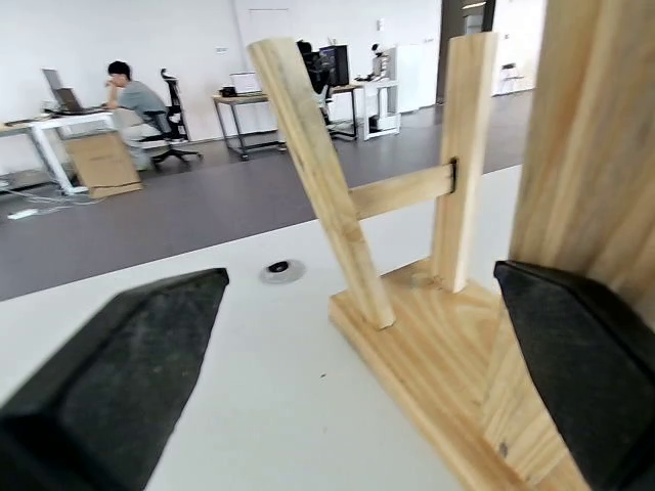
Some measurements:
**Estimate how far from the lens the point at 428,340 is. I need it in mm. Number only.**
258

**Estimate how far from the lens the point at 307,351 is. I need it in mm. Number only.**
283

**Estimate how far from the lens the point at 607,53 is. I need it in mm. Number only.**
72

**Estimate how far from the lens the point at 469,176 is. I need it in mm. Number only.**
255

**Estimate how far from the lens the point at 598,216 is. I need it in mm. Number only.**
81

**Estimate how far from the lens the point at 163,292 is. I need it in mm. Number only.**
70

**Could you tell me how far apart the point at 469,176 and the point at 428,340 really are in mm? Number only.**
139

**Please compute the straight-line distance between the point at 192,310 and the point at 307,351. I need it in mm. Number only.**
215

